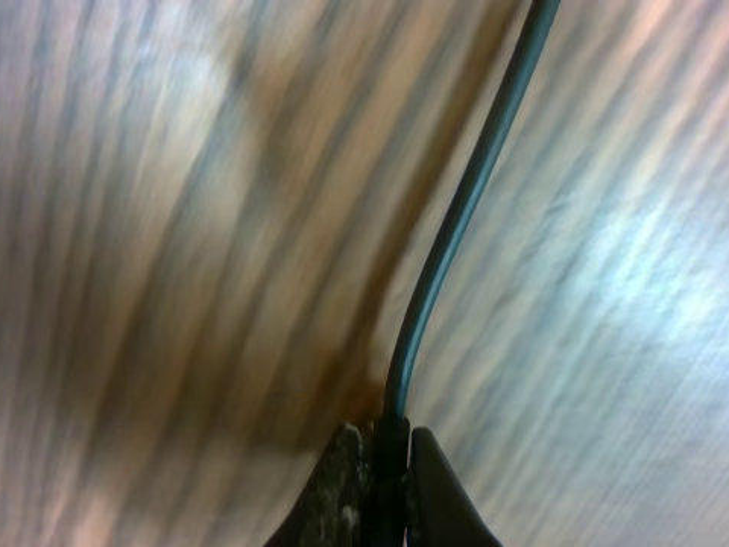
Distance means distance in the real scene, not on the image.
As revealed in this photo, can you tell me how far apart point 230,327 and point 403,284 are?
3.2cm

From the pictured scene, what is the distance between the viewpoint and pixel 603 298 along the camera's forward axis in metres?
0.094

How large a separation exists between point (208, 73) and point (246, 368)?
52 millimetres

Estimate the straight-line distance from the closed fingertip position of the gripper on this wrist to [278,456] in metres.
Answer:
0.025

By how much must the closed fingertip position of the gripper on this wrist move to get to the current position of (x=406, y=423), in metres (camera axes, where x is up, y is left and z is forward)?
(0.005, -0.002, 0.002)

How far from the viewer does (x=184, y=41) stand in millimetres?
76

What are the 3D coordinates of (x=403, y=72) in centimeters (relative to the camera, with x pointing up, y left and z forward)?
(3.2, -0.6, 7.8)

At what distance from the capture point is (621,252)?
9.1 cm

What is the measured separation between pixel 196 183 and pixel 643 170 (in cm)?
7.8

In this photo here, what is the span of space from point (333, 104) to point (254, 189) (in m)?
0.019

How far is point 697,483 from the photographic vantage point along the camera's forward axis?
0.365ft

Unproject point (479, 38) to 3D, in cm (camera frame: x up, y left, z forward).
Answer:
(3.7, -1.8, 7.7)

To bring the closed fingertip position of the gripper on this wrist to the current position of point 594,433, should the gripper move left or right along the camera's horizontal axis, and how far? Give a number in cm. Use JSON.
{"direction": "right", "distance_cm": 4.4}

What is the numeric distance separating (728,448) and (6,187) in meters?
0.154

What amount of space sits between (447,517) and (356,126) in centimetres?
5.9

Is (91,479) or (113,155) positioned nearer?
(113,155)

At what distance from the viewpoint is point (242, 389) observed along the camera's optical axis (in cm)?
9.6

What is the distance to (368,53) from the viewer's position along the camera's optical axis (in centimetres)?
7.7

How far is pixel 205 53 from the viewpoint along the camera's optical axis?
7.6cm

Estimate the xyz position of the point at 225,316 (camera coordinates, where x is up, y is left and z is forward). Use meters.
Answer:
(-0.008, 0.025, 0.091)

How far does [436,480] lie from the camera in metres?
0.071

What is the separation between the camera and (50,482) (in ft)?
0.331

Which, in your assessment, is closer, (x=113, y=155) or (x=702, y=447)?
(x=113, y=155)

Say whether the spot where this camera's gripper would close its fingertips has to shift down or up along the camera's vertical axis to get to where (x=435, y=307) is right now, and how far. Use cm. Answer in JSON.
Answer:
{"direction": "up", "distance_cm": 2.8}
